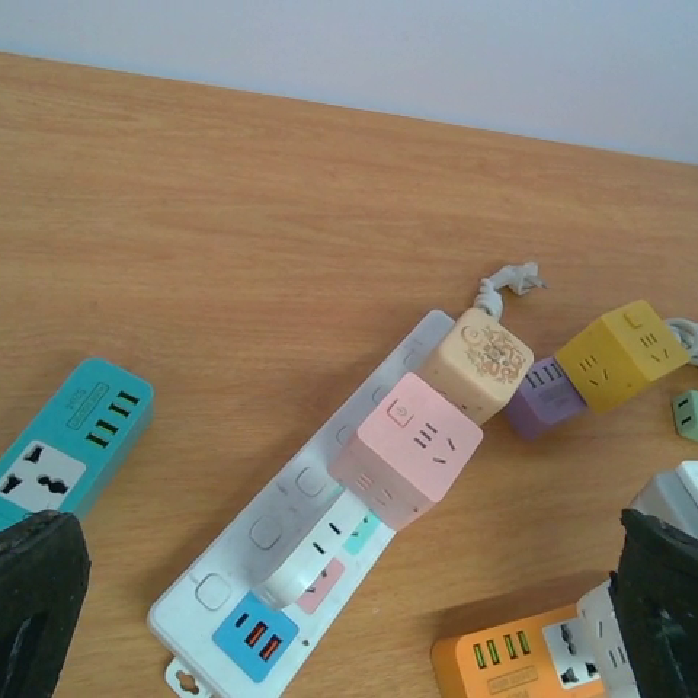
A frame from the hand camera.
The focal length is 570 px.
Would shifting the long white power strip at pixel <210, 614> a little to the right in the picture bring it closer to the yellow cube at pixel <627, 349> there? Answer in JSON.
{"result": "yes"}
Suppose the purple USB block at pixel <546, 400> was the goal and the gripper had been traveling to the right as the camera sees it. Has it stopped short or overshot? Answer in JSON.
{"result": "stopped short"}
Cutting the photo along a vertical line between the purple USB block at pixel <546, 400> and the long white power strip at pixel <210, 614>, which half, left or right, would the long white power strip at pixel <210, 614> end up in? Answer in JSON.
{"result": "left"}
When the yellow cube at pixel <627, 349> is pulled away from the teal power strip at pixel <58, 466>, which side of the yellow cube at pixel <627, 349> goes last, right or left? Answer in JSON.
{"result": "left"}
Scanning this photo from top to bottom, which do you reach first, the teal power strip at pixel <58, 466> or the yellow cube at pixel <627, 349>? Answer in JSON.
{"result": "the yellow cube"}
